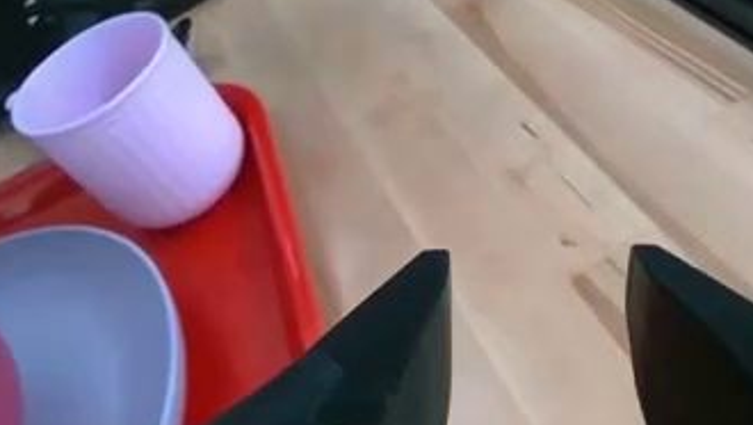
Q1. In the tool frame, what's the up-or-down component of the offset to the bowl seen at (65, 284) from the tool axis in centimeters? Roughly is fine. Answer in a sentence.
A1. Measured in the wrist cam image, the bowl seen at (65, 284)'s vertical distance from the end effector's aim line is 14 cm down.

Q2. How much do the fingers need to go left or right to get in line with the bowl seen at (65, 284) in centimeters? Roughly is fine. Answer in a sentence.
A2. The left/right displacement of the bowl seen at (65, 284) relative to the tool tip is 22 cm to the left.

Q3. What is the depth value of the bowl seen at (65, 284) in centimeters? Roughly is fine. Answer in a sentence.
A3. In camera coordinates, the bowl seen at (65, 284) has a depth of 38 cm.

